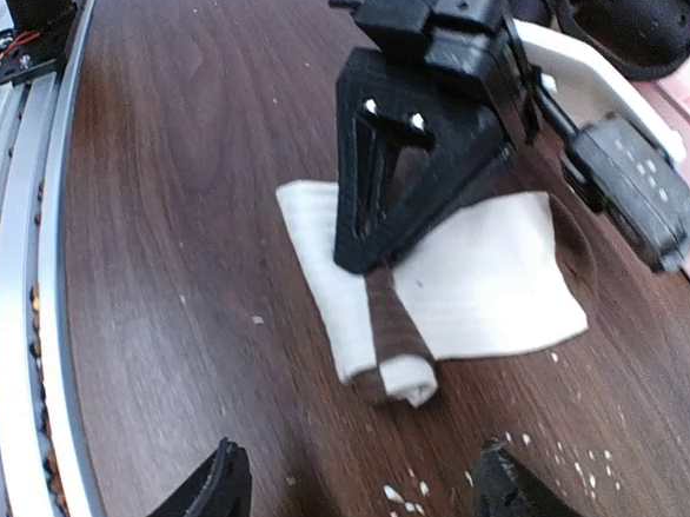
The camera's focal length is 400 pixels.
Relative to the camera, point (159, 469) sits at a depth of 0.123 metres.
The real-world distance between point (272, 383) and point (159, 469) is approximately 0.056 metres.
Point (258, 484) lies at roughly 0.126 metres from the camera.
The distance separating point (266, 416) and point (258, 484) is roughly 0.026 metres.
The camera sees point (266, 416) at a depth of 0.139 metres.
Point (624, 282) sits 0.190 metres from the camera.
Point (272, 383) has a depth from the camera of 0.146 metres.
